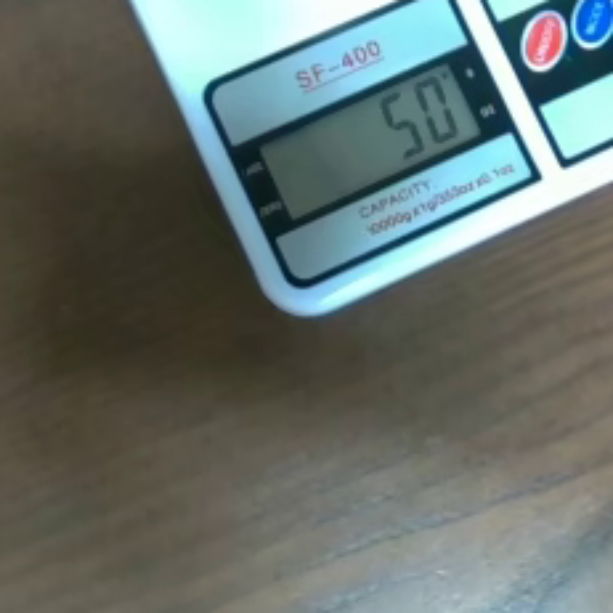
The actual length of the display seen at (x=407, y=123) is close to two inches.
